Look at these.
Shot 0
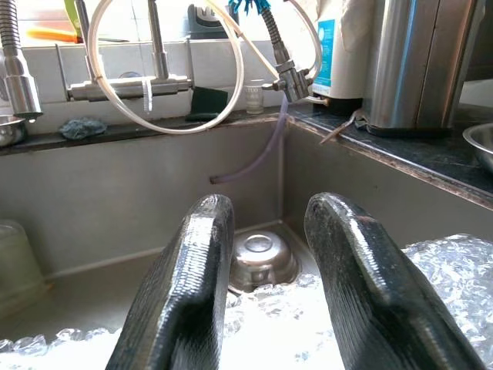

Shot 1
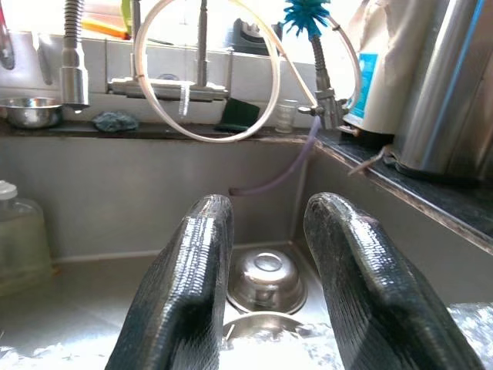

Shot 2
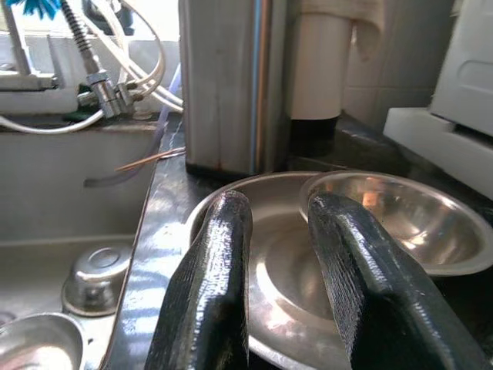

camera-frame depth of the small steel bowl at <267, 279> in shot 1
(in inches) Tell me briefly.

Approximately 19.2 inches.

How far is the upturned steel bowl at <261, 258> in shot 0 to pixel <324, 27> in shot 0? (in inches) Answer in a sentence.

The distance is about 15.7 inches.

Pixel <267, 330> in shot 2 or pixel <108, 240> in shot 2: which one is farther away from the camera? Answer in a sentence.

Pixel <108, 240> in shot 2 is further away.

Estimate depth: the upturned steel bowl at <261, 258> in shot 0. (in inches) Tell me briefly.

Roughly 19.4 inches from the viewpoint.

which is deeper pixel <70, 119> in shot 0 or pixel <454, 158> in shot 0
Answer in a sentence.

It would be pixel <70, 119> in shot 0.

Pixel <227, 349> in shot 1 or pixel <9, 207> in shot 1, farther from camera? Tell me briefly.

Pixel <9, 207> in shot 1, by depth.

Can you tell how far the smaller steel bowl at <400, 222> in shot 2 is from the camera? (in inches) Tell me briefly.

Maybe 9.3 inches.

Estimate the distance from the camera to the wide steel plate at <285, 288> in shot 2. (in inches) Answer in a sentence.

That's 8.3 inches.

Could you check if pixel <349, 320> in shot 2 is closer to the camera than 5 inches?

Yes.

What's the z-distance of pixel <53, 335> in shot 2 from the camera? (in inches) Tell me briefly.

Approximately 15.8 inches.

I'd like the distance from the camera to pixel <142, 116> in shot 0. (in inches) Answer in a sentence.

I'd say 20.5 inches.

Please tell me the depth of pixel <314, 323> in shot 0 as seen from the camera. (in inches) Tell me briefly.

Approximately 4.6 inches.

